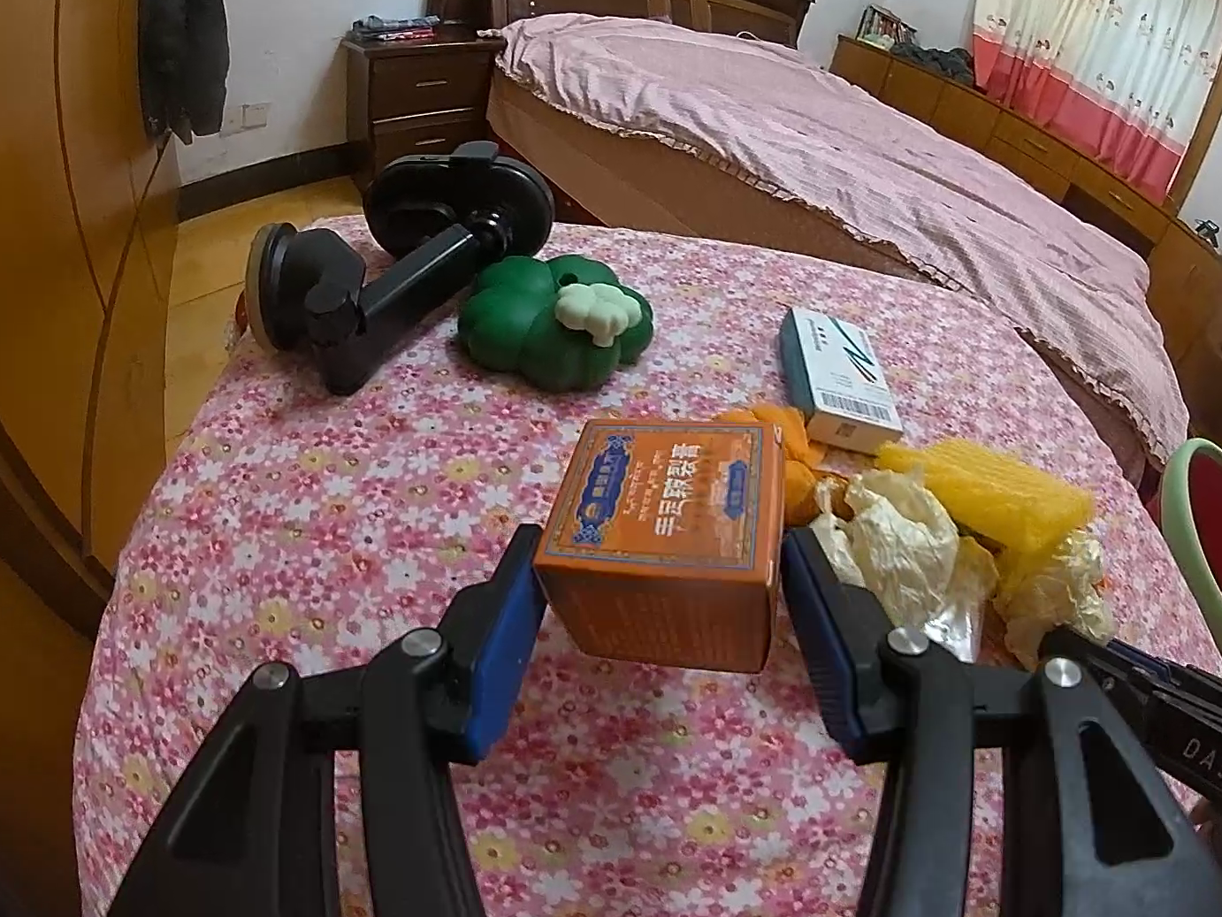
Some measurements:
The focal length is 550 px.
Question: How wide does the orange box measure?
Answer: 4.6cm

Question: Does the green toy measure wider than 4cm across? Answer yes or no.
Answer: yes

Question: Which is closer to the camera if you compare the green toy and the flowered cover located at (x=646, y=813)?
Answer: the flowered cover

